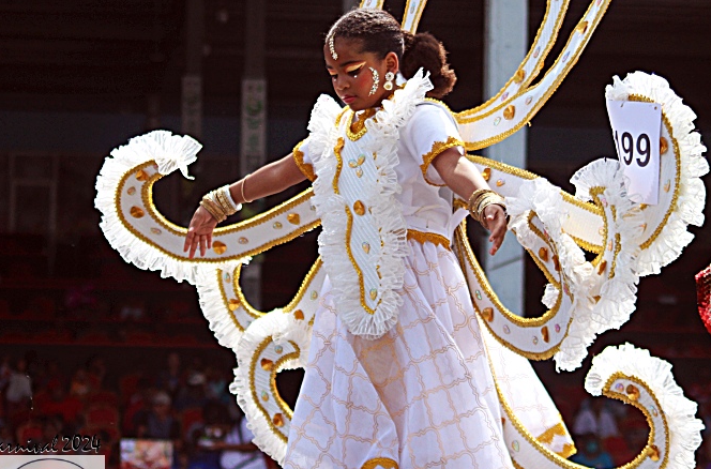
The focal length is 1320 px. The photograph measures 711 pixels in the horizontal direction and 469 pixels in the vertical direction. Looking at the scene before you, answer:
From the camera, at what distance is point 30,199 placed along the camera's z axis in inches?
763

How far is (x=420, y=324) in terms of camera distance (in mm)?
3464

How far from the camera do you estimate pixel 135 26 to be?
1609 cm

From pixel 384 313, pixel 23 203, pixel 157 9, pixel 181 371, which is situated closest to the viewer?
pixel 384 313

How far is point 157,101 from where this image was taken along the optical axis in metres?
18.7

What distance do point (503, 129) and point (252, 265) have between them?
25.1 feet

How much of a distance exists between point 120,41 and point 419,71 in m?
13.7

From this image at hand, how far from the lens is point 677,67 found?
61.8 ft

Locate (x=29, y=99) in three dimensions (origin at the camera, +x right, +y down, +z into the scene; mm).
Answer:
(-4918, -2043, 19812)

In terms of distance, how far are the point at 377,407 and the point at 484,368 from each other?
1.07 feet

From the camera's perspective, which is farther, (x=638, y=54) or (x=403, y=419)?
(x=638, y=54)

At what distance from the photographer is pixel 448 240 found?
11.9 ft

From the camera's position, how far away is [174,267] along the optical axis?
3.98 metres

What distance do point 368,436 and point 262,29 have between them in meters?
8.75

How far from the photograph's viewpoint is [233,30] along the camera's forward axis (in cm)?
1719

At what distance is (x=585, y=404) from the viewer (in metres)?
11.3

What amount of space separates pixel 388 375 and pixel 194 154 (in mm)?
896

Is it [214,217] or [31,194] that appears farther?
[31,194]

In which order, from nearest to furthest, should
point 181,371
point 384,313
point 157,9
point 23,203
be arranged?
1. point 384,313
2. point 181,371
3. point 157,9
4. point 23,203

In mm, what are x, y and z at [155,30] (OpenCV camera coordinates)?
(-2448, -2500, 16114)

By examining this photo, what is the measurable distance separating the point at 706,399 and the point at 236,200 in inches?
366

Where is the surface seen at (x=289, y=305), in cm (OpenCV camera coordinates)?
(-20, 21, 398)

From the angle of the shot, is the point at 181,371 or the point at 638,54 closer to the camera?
the point at 181,371
